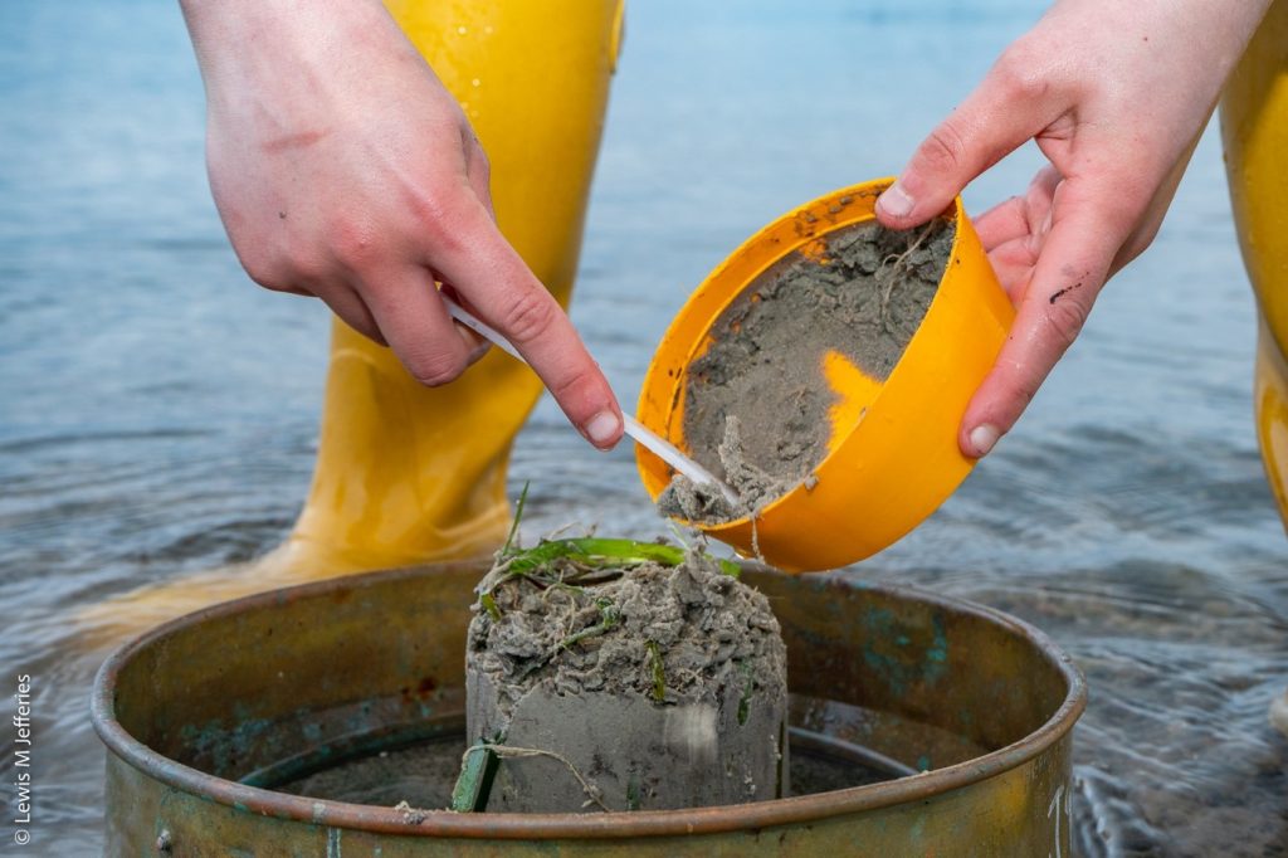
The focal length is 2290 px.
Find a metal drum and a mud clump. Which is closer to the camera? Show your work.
Metal drum: at (403, 688), depth ~ 81.8 cm
Mud clump: at (629, 688), depth ~ 68.5 cm
Depths: 68.5 < 81.8
Closer: mud clump
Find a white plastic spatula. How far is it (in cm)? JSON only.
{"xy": [628, 420], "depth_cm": 70.2}
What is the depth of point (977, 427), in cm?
67.9
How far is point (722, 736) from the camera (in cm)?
69.6
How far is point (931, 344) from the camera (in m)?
0.662
